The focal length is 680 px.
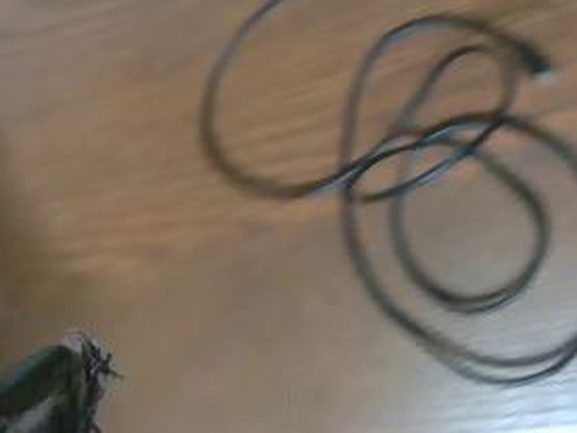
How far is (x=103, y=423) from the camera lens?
0.576m

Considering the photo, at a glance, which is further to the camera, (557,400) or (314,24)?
(314,24)

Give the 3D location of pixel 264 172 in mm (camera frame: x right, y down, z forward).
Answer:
(-15, -32, 491)

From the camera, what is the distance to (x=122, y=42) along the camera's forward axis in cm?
55.4

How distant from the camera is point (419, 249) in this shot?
43.4 cm

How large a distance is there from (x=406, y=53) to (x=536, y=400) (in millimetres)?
232

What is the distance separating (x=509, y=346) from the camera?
0.406 meters

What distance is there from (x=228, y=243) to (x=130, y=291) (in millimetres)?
99

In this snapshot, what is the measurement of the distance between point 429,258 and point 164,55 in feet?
0.850

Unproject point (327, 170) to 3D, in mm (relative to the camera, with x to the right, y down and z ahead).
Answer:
(28, -32, 465)

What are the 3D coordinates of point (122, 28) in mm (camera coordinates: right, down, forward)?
(-128, -149, 554)

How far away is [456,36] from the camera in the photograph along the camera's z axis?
41.4cm

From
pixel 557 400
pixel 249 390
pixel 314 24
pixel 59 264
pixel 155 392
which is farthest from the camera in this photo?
pixel 59 264

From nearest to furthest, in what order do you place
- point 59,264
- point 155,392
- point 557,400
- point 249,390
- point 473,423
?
point 557,400 < point 473,423 < point 249,390 < point 155,392 < point 59,264

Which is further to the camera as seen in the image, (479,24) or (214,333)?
(214,333)

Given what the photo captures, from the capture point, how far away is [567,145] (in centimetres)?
38.1

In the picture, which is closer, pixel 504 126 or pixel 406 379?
pixel 504 126

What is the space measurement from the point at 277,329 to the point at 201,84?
0.187 meters

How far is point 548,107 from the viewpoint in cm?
38.6

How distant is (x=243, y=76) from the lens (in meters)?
0.498

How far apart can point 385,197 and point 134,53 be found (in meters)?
0.239

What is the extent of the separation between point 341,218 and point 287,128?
7.5cm

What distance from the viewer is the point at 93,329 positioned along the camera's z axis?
579 millimetres
